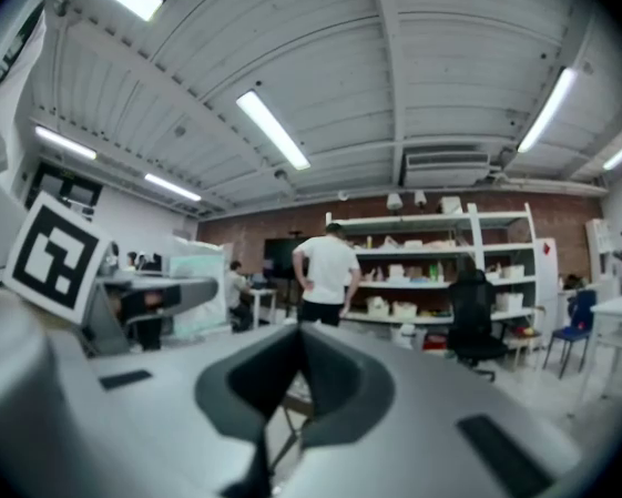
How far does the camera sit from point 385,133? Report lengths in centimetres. Roughly 187 cm.
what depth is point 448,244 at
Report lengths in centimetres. Depth: 182 cm.
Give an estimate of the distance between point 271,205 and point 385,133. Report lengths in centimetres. Close to 271 cm.
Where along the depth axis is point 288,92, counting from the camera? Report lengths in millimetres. The camera is 1362 mm from point 288,92.
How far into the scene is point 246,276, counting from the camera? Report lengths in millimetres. It's 3519 mm away.
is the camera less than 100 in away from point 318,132 yes
